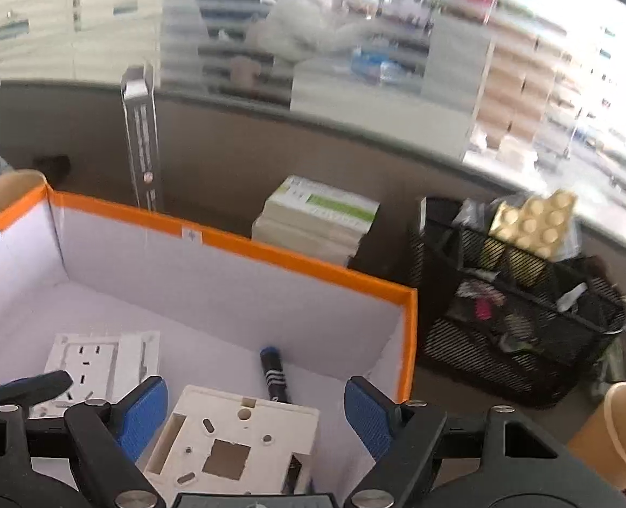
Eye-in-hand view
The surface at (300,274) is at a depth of 9.5 inches.
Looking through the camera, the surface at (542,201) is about 12.3 inches away.
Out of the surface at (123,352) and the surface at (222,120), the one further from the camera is the surface at (222,120).
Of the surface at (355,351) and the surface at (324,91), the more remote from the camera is the surface at (324,91).
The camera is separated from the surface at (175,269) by 10.6 inches.
